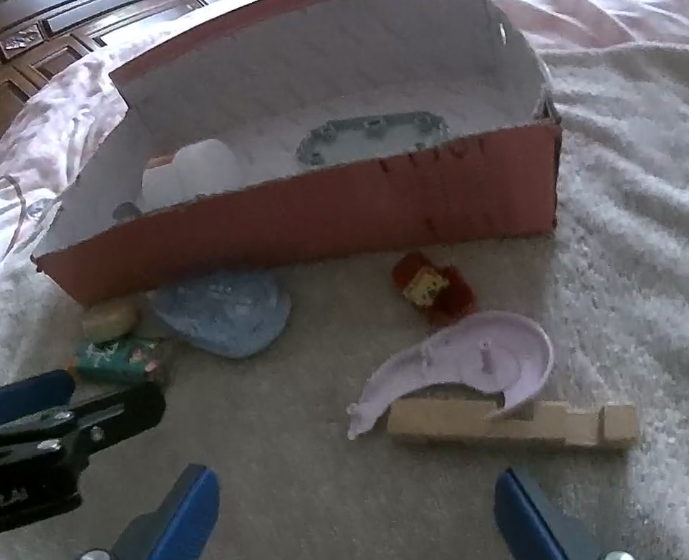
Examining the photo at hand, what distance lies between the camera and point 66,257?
207mm

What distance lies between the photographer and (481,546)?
10.2 centimetres

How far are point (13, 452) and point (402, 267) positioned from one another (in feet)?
0.493

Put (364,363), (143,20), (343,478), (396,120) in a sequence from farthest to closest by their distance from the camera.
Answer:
(143,20) > (396,120) > (364,363) > (343,478)

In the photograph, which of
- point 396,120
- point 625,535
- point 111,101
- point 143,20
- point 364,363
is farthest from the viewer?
point 143,20

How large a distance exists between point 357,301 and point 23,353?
24.3 cm

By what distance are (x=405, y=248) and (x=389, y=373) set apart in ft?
0.197

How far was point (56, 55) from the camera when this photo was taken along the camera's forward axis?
3.167 feet

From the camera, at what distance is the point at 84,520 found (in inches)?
5.83

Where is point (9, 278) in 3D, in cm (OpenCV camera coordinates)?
(-28.9, -1.6, 30.0)

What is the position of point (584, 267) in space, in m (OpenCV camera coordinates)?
(0.092, -0.008, 0.151)

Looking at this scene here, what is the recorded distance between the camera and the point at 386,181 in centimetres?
15.5

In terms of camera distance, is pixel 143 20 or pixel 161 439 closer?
pixel 161 439

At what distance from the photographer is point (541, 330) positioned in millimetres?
131

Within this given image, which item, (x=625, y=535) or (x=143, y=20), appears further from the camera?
(x=143, y=20)

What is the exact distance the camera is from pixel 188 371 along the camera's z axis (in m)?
0.180

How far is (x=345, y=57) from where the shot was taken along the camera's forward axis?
10.88 inches

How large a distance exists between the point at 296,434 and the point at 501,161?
4.73 inches

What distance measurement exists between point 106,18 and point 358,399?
1.663 meters

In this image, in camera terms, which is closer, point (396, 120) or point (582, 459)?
point (582, 459)

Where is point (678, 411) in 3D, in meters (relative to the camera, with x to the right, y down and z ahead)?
(0.107, 0.037, 0.105)

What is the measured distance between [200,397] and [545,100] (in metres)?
0.176

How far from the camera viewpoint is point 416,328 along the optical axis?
15.7cm
